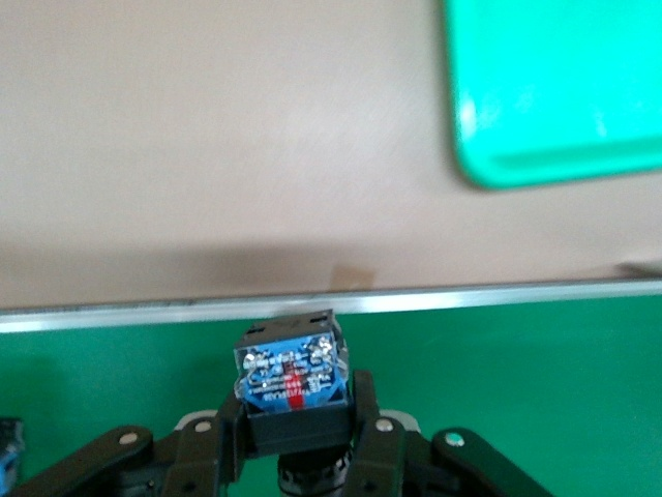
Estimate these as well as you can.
Q: For this image, determine the depth of the button located at column 294, row 385. Give it in cm. Use a full sentence.
A: Measured from the camera, the button located at column 294, row 385 is 12.8 cm away.
Q: For this image, determine the depth of the spot at pixel column 417, row 312. Give it in cm. Use a full sentence.
A: Measured from the camera, the spot at pixel column 417, row 312 is 20.5 cm away.
Q: For this image, determine the depth of the spot at pixel column 603, row 213. Give it in cm. Use a full sentence.
A: Measured from the camera, the spot at pixel column 603, row 213 is 27.4 cm away.
Q: For this image, determine the depth of the spot at pixel column 82, row 129. Give it in cm. Use a full sentence.
A: Measured from the camera, the spot at pixel column 82, row 129 is 25.5 cm away.
Q: For this image, determine the depth of the spot at pixel column 134, row 275. Give it in cm. Use a full sentence.
A: Measured from the camera, the spot at pixel column 134, row 275 is 26.9 cm away.
Q: For this image, determine the depth of the spot at pixel column 458, row 85. Give it in cm. Use a full sentence.
A: Measured from the camera, the spot at pixel column 458, row 85 is 23.5 cm away.
